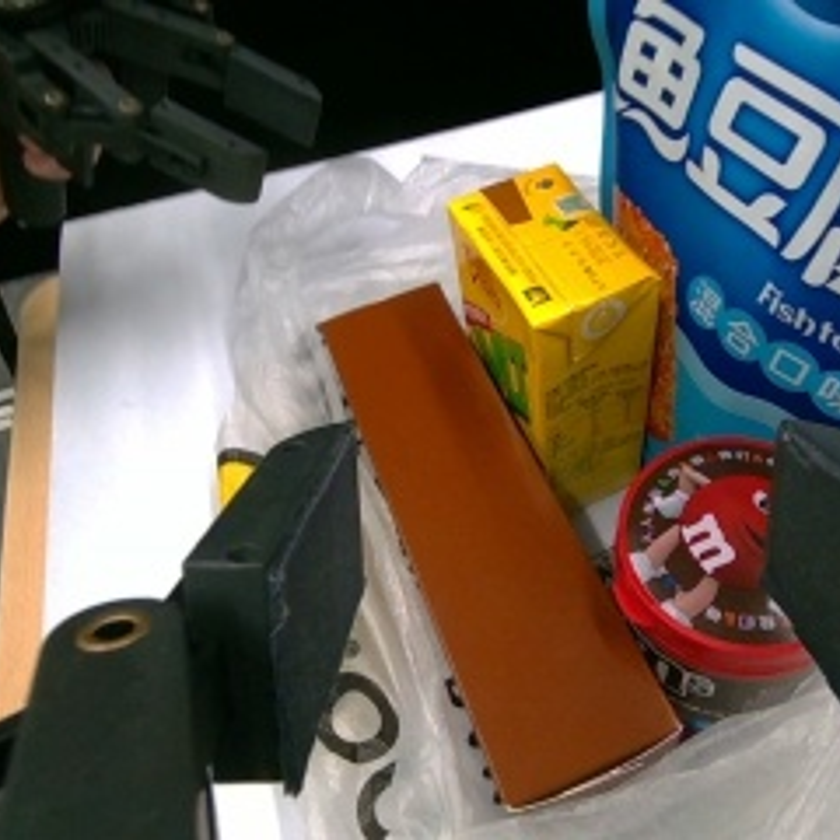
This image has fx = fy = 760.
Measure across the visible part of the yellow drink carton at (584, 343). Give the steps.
Physical span ≈ 10.0 cm
Edge pixels: (493, 188), (642, 441)
Apparent span = sqrt((642 - 493)^2 + (441 - 188)^2) = 294 px
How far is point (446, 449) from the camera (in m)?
0.24
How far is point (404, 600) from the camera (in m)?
0.22
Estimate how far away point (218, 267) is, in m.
0.40
